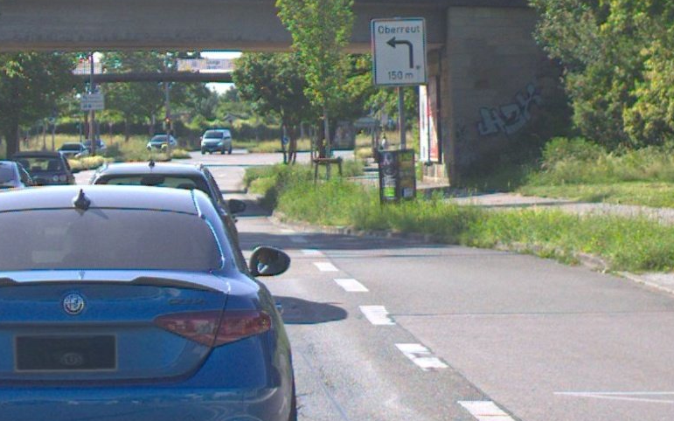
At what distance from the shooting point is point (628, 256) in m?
39.8

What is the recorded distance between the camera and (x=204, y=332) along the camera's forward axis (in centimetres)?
1190

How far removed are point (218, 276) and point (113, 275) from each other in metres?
0.47

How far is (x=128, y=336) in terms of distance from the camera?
11.8 metres

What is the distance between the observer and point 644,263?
127 feet

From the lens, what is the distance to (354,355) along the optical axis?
23.9 meters

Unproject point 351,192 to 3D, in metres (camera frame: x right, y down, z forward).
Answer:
(0.30, -0.38, 61.80)

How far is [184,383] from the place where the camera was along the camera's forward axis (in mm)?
11888

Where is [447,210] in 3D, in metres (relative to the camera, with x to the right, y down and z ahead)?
(2.03, -0.02, 55.20)

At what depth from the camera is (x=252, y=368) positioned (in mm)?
11920

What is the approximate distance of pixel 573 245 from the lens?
44.5 meters

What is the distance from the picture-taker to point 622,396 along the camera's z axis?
786 inches

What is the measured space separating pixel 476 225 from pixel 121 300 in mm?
39113

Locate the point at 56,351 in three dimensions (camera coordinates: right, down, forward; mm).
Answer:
(-1112, 557, 11862)
